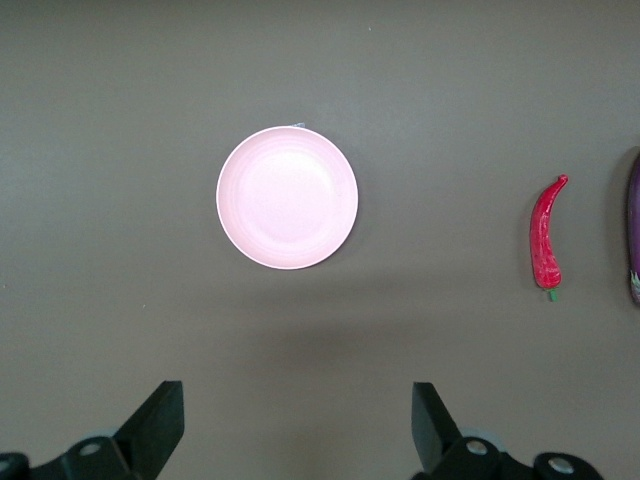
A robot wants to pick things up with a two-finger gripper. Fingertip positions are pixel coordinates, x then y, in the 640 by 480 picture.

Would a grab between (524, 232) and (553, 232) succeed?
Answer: Yes

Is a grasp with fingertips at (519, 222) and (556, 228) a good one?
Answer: Yes

